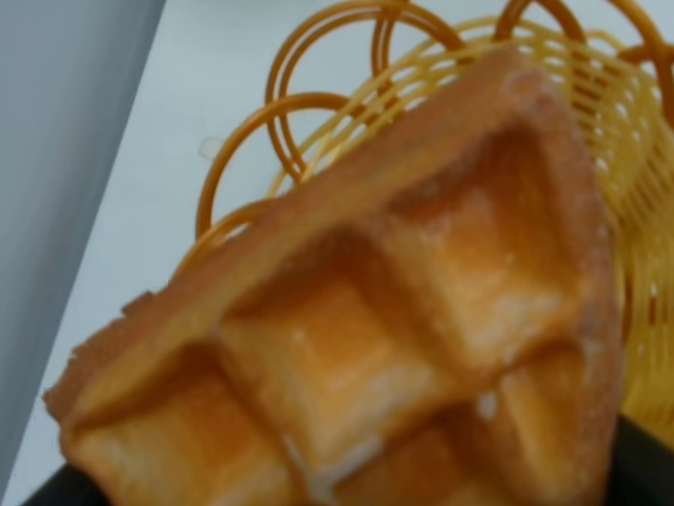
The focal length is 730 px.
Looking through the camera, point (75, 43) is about 20.2 cm away.
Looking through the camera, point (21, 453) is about 23.5 cm away.
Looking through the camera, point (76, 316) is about 21.9 cm away.
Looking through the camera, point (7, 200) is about 20.7 cm away.
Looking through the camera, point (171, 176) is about 21.0 cm away.
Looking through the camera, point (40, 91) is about 20.0 cm away.
